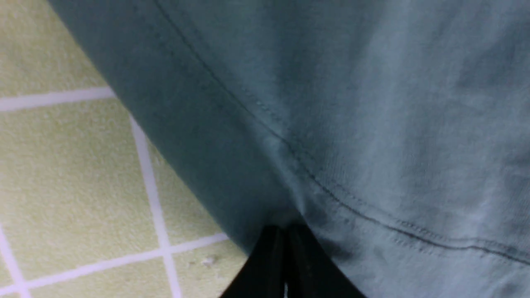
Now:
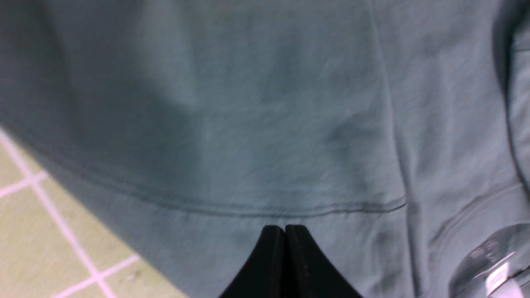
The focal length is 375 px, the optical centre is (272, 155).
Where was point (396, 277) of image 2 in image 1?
out of view
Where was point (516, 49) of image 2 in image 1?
out of view
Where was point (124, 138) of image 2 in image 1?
[280, 76]
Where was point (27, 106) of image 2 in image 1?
out of view
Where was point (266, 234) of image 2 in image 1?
on the gripper
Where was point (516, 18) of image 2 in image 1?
out of view
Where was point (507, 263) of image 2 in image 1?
out of view
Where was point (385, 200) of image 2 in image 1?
out of view
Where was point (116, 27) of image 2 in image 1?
out of view
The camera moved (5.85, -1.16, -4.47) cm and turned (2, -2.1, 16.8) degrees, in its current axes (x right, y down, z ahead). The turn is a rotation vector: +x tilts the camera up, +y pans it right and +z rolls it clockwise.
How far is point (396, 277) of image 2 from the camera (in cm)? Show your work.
Same point in image 1: out of view, so can't triangulate
Estimated depth ≈ 21.1 cm
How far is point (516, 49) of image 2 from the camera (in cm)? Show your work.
Same point in image 1: out of view, so can't triangulate
Estimated depth ≈ 20.8 cm
